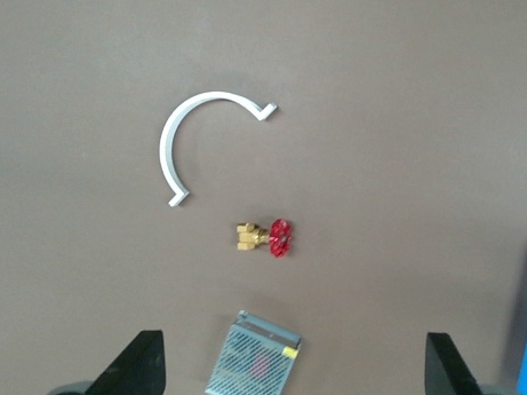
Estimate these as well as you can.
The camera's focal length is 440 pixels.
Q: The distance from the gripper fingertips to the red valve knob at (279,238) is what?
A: The red valve knob at (279,238) is 0.428 meters away.
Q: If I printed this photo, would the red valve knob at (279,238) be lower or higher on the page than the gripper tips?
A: In the photo, the red valve knob at (279,238) appears higher than the gripper tips.
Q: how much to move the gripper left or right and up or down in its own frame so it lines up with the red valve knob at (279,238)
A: To center the red valve knob at (279,238) on the tool axis, the gripper moves 0.048 meters to the left and 0.041 meters down.
